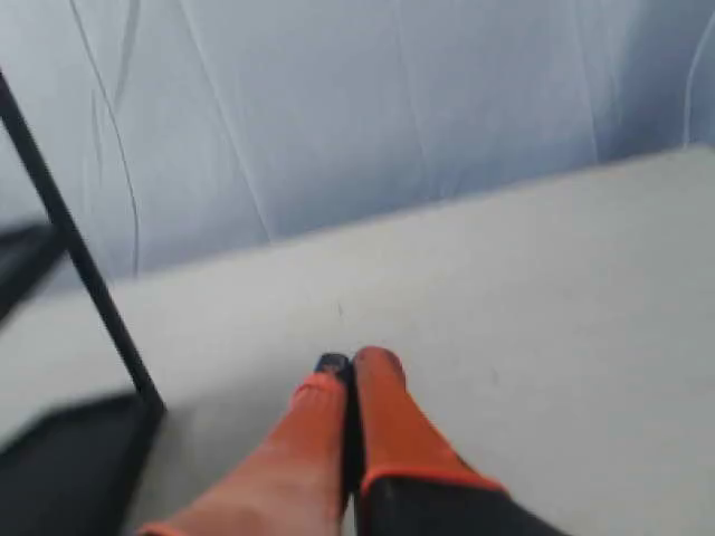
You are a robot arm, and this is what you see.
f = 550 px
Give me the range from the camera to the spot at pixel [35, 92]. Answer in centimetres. The spot at pixel [35, 92] sits about 66.3 centimetres away.
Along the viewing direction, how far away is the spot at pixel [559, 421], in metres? The camera is 0.347 metres from the spot at pixel [559, 421].
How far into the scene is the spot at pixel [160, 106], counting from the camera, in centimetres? Depth: 66.8 centimetres.
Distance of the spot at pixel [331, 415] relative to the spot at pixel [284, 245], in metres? roughly 0.590 metres
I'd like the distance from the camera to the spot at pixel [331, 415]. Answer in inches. Depth: 3.5 inches.
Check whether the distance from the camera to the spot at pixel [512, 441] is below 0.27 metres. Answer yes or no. No
